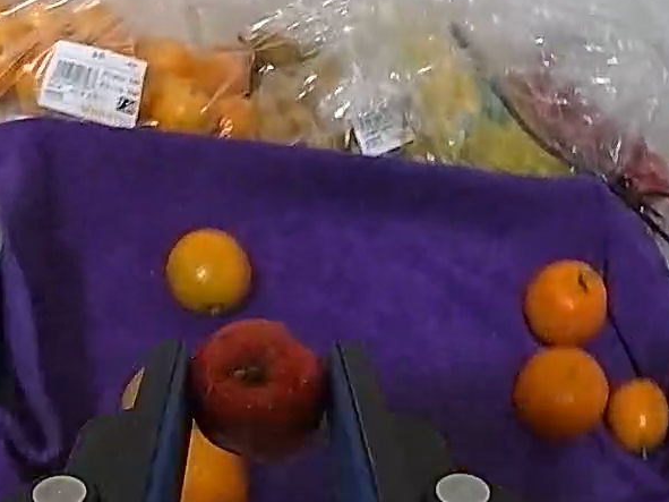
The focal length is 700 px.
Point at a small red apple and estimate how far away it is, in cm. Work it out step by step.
Position in the image: (258, 380)
Edges: (204, 344), (308, 437)
Span in pixels = sqrt((308 - 204)^2 + (437 - 344)^2) = 140 px
Physical span: about 2.3 cm
Distance = focal length * physical span / span in pixels = 700 * 2.3 / 140 = 11.5 cm
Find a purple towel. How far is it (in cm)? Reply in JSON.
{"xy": [416, 263], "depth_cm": 34.1}
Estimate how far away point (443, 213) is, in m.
0.36
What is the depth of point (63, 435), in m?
0.21
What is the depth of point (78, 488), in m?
0.08
